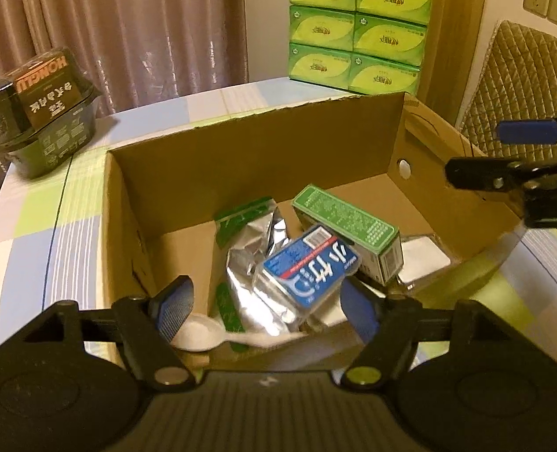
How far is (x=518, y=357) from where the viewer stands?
57mm

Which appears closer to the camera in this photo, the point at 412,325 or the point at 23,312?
the point at 412,325

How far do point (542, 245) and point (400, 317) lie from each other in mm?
420

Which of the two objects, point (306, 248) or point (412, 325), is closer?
point (412, 325)

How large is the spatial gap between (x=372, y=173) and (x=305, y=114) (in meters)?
0.153

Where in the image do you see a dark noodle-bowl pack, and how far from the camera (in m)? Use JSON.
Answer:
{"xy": [44, 111], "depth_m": 0.375}

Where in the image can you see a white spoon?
(204, 333)

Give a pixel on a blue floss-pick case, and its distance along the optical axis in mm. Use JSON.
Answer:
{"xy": [310, 270], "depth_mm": 258}

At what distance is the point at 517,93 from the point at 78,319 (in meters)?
0.999

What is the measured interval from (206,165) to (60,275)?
0.725ft

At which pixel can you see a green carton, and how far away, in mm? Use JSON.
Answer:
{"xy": [345, 226], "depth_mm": 283}

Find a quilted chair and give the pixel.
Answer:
(539,85)

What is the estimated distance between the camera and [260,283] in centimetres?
26.2

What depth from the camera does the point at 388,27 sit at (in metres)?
0.478

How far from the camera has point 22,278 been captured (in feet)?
1.025

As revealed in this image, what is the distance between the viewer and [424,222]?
379mm

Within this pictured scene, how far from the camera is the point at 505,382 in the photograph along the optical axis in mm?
51

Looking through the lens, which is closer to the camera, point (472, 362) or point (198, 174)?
point (472, 362)

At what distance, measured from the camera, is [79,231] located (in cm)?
36.8

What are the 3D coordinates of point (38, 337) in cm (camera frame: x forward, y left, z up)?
(6.8, 6.5, -3.2)

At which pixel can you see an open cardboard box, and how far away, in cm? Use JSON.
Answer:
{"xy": [257, 151], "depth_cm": 33.1}

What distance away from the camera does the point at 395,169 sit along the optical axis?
1.362ft

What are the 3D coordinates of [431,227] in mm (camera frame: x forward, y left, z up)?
(374, -189, -5)
